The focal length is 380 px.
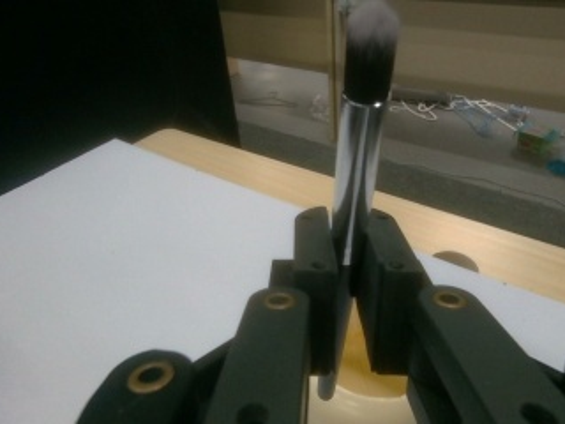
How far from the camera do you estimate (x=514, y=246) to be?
15.74 inches

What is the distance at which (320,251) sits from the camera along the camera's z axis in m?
0.082

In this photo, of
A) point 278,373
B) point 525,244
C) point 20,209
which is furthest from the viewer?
point 20,209

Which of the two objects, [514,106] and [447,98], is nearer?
[514,106]

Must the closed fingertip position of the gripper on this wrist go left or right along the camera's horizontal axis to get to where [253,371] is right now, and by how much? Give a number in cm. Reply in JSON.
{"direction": "left", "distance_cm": 1.9}

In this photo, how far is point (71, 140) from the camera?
100.4cm

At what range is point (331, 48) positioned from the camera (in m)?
1.665

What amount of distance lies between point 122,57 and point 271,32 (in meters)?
0.979

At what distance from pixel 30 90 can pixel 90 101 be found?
14.2cm

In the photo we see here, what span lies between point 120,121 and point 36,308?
0.845 m

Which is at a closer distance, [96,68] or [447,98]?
[96,68]

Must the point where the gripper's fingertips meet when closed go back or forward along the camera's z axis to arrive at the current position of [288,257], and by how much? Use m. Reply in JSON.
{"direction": "forward", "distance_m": 0.276}

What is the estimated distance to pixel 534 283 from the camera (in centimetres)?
35.9

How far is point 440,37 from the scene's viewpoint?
58.53 inches

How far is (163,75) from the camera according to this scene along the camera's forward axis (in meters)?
1.179

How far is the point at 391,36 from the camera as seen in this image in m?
0.063

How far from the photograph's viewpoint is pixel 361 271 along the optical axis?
9.1cm

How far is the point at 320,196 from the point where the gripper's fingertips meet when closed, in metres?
0.391

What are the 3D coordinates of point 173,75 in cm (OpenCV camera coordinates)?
(-33.6, -42.6, 121.2)

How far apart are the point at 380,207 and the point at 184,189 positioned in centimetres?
25.0

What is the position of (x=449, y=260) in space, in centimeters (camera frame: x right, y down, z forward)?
(17.4, 5.1, 38.9)

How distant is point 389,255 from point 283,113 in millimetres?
2251

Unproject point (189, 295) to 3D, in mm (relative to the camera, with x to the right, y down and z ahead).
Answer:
(-85, 78, 361)

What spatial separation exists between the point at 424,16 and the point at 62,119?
132.5cm

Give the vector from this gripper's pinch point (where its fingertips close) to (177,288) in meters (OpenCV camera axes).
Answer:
(-0.114, 0.064, 0.257)

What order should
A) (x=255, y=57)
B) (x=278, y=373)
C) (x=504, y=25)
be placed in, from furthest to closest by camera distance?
1. (x=255, y=57)
2. (x=504, y=25)
3. (x=278, y=373)

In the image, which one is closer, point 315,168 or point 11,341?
point 11,341
